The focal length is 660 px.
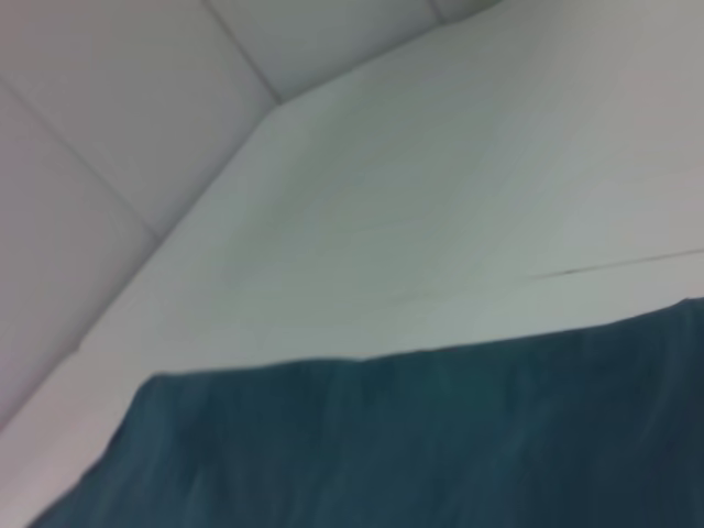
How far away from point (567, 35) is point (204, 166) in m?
0.643

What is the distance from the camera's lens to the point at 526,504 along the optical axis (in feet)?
1.065

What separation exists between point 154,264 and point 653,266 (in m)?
0.749

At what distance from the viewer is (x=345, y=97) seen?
1028 mm

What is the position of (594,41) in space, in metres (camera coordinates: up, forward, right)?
(0.221, 0.661, 0.232)

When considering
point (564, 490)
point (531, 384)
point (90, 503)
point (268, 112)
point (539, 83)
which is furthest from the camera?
point (268, 112)

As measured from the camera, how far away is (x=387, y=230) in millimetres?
623

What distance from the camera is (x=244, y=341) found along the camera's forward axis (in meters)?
0.627

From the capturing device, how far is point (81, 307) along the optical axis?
0.952m

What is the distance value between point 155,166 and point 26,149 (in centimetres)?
19.4

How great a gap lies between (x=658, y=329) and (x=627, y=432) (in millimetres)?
66

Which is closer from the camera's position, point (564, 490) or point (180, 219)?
point (564, 490)

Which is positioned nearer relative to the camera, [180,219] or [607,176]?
[607,176]

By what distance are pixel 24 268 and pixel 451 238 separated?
2.074 ft

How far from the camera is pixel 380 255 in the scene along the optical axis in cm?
59.6

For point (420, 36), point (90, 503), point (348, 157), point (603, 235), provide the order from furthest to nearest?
1. point (420, 36)
2. point (348, 157)
3. point (90, 503)
4. point (603, 235)

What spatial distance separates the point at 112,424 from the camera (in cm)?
66.8

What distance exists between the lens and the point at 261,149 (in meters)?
1.089

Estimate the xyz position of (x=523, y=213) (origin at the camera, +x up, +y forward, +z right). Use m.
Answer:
(0.040, 0.512, 0.126)

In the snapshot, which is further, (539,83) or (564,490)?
(539,83)

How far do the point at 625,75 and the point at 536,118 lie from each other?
0.081 meters

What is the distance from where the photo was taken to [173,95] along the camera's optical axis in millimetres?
1097

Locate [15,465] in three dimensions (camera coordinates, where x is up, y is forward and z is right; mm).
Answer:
(-218, 735, -375)
